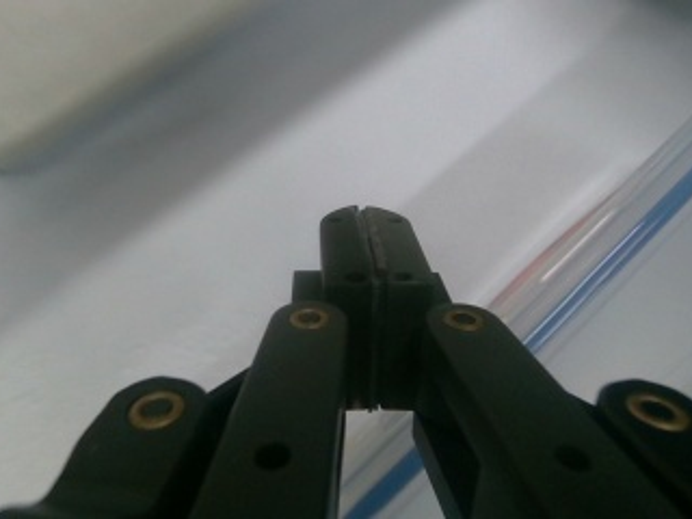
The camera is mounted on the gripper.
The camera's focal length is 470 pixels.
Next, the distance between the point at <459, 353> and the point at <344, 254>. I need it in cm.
Roughly 3.5 cm.
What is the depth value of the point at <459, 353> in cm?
Roughly 7.2 cm.
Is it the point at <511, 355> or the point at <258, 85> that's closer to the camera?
The point at <511, 355>.
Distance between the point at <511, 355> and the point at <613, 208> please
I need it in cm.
Roughly 14.4 cm.
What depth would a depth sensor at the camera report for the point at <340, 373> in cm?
Roughly 6.7 cm.
